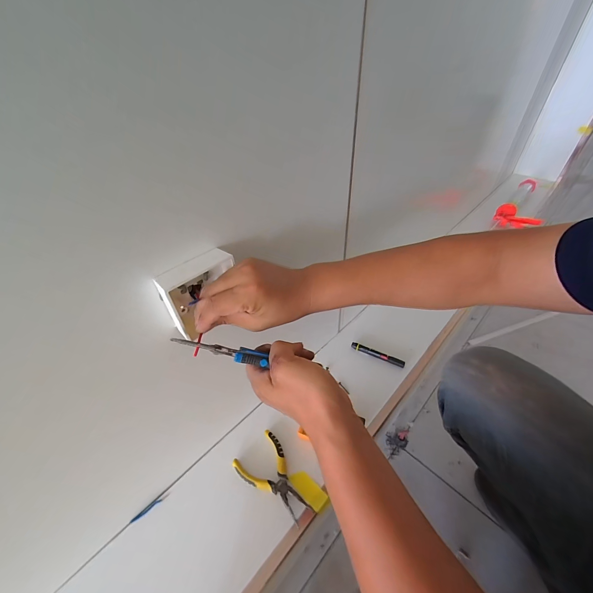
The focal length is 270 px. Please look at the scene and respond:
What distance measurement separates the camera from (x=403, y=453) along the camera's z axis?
697 mm

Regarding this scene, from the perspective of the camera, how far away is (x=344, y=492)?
0.222 meters

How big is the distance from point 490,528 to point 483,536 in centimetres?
2.3

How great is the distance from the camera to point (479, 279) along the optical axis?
30.5 cm

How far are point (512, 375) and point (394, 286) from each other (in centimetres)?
26.4

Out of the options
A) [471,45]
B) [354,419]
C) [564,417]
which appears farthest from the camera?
[471,45]

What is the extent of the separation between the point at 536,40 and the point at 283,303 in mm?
1510

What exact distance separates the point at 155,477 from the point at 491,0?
1.469 meters

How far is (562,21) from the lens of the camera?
39.18 inches

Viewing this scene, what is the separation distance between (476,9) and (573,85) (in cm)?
91.4

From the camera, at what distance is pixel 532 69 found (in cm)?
114.3

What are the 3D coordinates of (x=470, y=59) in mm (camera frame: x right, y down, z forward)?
(649, -886, 1027)

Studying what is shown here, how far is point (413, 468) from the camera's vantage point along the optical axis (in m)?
0.674

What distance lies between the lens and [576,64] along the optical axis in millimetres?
1186

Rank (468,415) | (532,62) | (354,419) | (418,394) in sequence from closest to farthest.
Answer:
(354,419), (468,415), (418,394), (532,62)

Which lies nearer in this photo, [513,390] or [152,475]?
[513,390]

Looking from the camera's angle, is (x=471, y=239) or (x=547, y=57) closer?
(x=471, y=239)

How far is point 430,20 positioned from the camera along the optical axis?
80.2cm

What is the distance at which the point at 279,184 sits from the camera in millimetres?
428

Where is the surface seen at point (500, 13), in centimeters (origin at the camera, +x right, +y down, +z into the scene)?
(63.1, -87.6, 85.1)

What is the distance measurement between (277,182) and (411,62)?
0.996m

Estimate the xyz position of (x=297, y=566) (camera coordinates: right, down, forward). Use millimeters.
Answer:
(3, 564, 574)

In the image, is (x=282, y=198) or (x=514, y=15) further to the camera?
(x=514, y=15)
